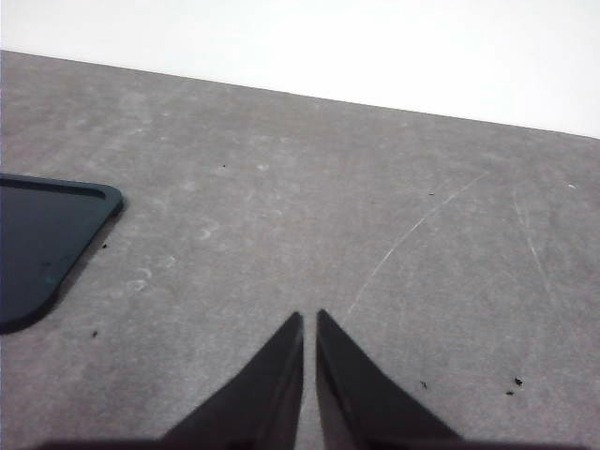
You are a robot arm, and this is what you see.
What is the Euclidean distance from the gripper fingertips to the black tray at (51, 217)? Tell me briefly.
approx 29 cm
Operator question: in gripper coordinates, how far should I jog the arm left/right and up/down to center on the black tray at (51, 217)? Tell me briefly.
Move the gripper 20 cm left and 4 cm down.
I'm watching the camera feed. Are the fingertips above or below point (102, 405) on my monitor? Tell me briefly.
The fingertips appear above point (102, 405) in the image.
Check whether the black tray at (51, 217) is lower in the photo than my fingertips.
No.
